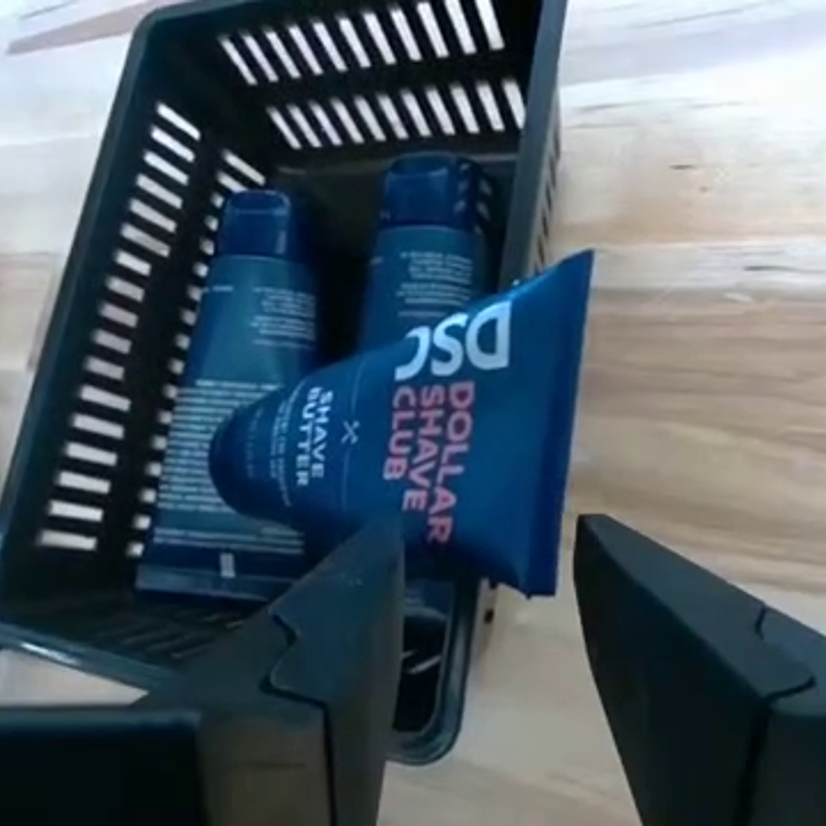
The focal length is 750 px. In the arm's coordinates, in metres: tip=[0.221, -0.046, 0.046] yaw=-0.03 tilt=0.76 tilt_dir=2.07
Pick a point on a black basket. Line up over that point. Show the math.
Black basket: at (118, 460)
Spot straight below the gripper: (502, 539)
Offset right in the picture ≈ -0.108 m
Offset up in the picture ≈ 0.026 m
Picture right, in the arm's axes = (cos(yaw), sin(yaw)) = (cos(-0.03), sin(-0.03)) = (1.000, -0.030)
Picture up, in the arm's axes = (-sin(yaw), cos(yaw)) = (0.030, 1.000)
Move = offset right · picture right + offset up · picture up = -0.108 · (1.000, -0.030) + 0.026 · (0.030, 1.000) = (-0.107, 0.029) m
New position = tip + move = (0.221, -0.046) + (-0.107, 0.029) = (0.114, -0.017) m
Length of the move = √((-0.107)² + 0.029²) = 0.111 m
Lined up already (within 0.02 m)? 0.111 ≥ 0.02, so no
